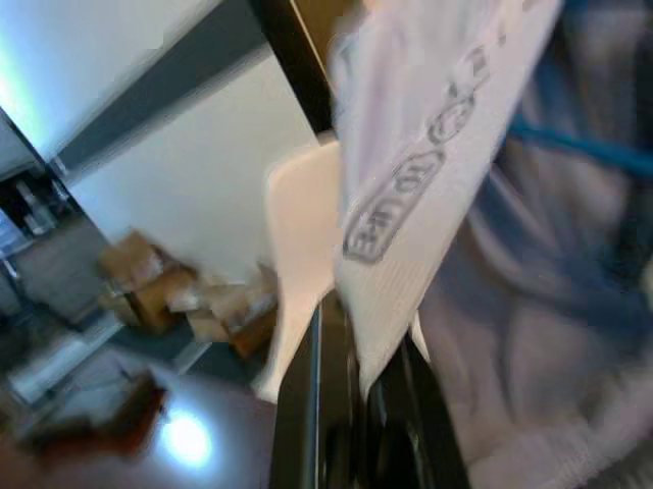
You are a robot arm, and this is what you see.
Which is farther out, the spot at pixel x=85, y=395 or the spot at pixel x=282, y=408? the spot at pixel x=85, y=395
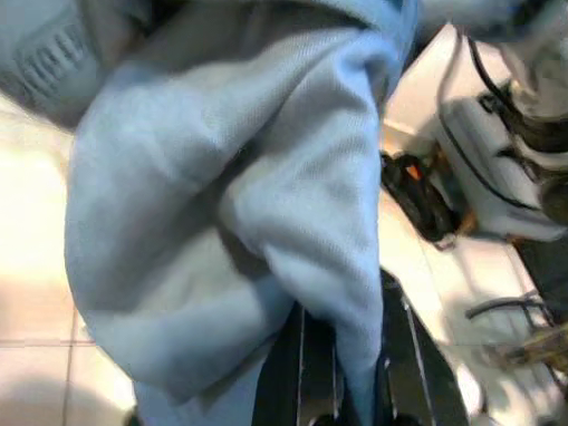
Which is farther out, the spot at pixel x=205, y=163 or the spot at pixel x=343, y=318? the spot at pixel x=205, y=163
